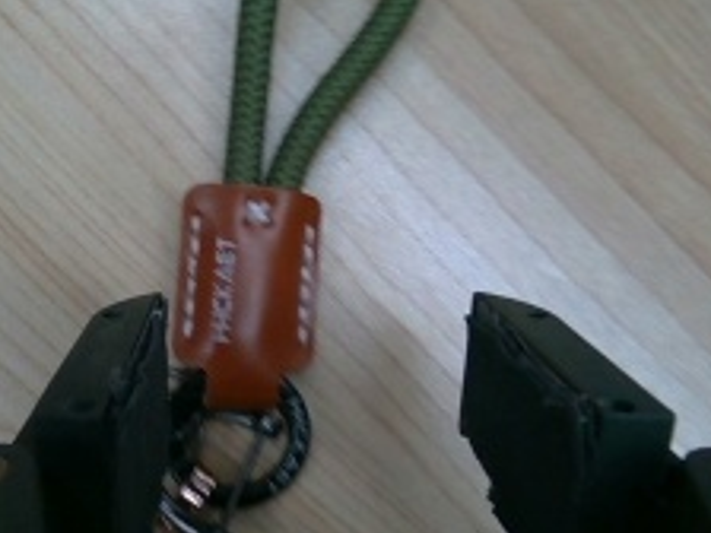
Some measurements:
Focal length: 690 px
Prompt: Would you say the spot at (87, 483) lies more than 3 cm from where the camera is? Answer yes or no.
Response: yes

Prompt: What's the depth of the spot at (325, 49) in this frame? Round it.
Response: Somewhere near 14 cm.

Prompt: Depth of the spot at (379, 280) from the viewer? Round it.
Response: Roughly 13 cm.

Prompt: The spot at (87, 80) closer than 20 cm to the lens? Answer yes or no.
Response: yes

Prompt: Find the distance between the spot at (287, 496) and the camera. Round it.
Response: Approximately 13 cm.

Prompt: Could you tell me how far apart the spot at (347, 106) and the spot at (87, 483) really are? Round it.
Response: I get 9 cm.

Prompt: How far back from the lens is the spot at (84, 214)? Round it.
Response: About 13 cm from the camera.

